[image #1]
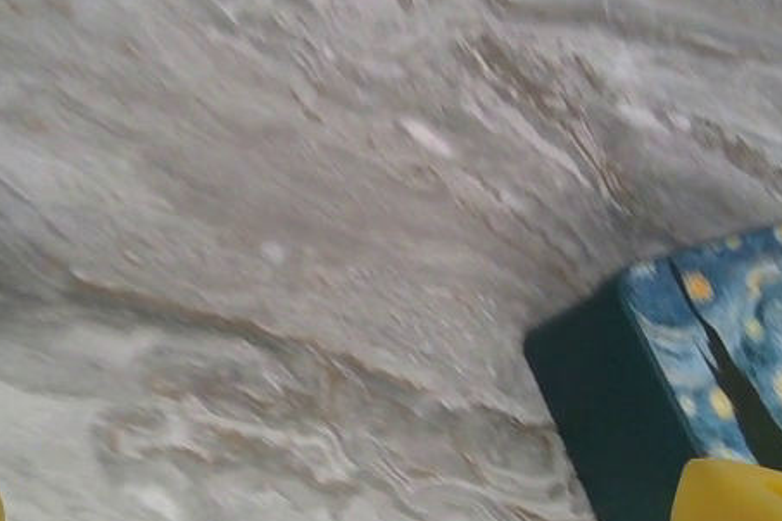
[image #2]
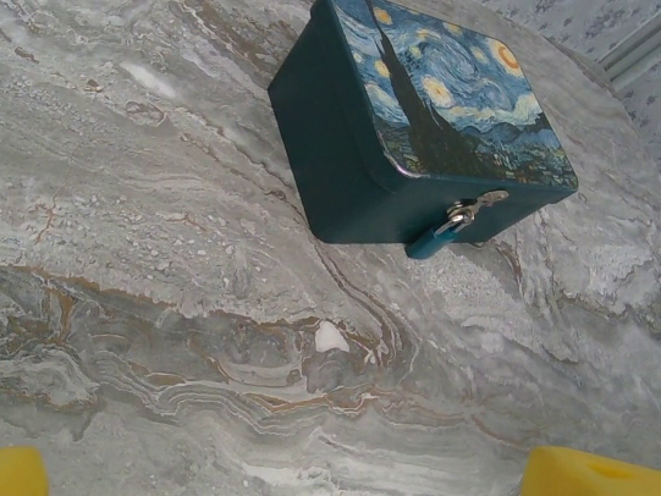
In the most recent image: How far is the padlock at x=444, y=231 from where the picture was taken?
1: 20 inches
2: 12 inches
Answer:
2
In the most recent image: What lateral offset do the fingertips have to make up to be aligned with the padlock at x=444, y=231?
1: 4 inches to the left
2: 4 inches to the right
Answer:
2
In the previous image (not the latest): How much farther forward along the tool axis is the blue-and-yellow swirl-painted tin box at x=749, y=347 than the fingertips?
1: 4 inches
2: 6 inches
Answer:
2
